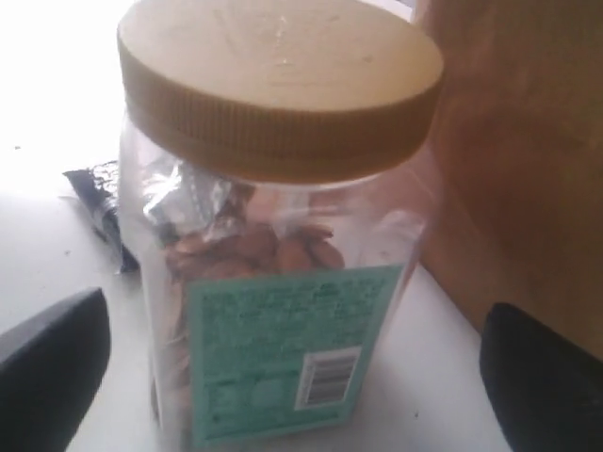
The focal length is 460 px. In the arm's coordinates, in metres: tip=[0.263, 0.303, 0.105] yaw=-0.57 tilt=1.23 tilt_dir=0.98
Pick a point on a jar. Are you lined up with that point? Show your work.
Jar: pixel (283, 310)
Spot straight below the gripper: below the image
Gap right in the image ≈ -0.004 m
Gap up in the image ≈ 0.010 m
Image right, in the arm's axes = (cos(yaw), sin(yaw)) = (cos(-0.57), sin(-0.57)) = (0.842, -0.540)
Image up, in the arm's axes = (-sin(yaw), cos(yaw)) = (0.540, 0.842)
Move = gap right · image right + gap up · image up = -0.004 · (0.842, -0.540) + 0.010 · (0.540, 0.842) = (0.002, 0.011) m
New position = tip + move = (0.263, 0.303) + (0.002, 0.011) = (0.265, 0.314) m
Length of the move = √(0.002² + 0.011²) = 0.011 m
Lined up (within 0.02 m)? 0.011 < 0.02, so yes
